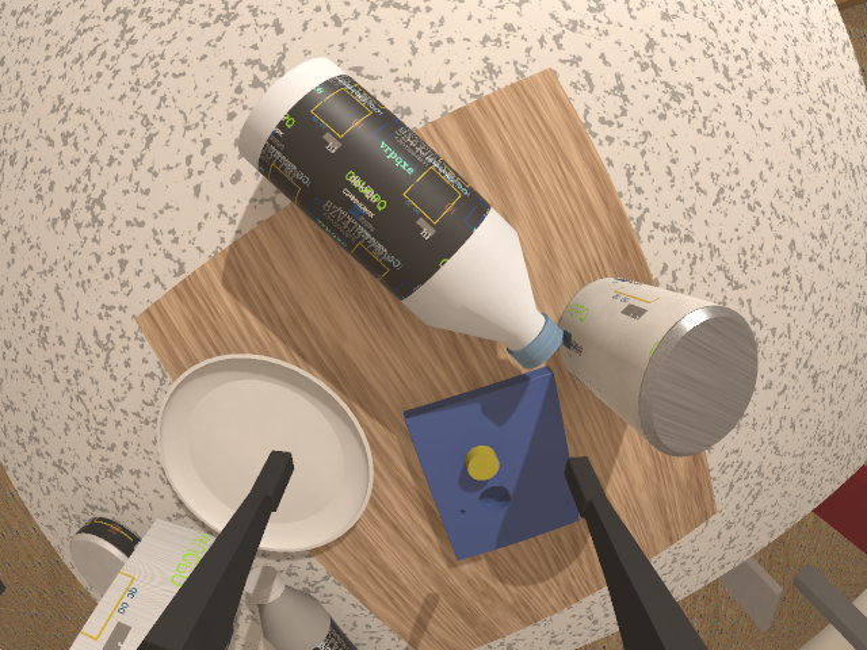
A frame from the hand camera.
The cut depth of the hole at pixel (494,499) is 1.2 cm.
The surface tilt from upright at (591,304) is 0°.
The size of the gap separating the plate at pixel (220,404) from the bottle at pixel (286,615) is 1.5 cm.
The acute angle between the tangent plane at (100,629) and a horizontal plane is 90°.
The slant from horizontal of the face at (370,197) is 10°.
